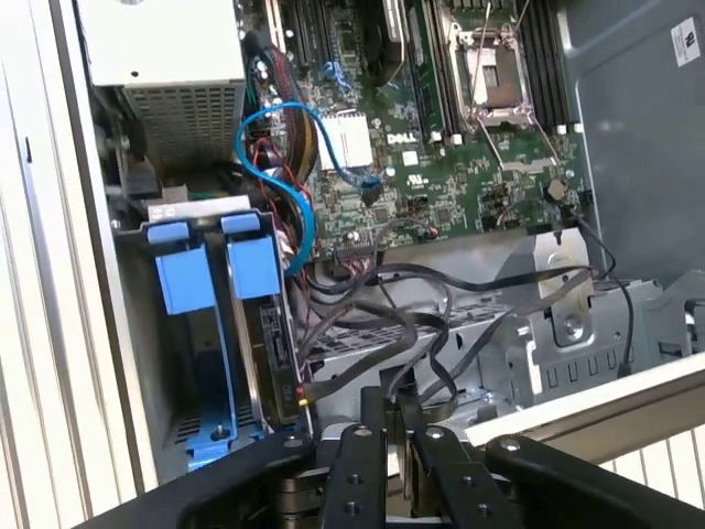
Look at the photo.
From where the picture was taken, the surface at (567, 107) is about 42 cm away.
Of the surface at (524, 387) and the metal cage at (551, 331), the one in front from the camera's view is the surface at (524, 387).
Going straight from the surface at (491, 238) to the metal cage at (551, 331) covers 12 cm.
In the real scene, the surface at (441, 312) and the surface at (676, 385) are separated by 18 cm, point to point.
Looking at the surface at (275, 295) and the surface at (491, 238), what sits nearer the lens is the surface at (275, 295).
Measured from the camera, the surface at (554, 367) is 32 cm away.
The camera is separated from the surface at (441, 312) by 39 cm.
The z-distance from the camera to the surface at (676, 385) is 26 cm.
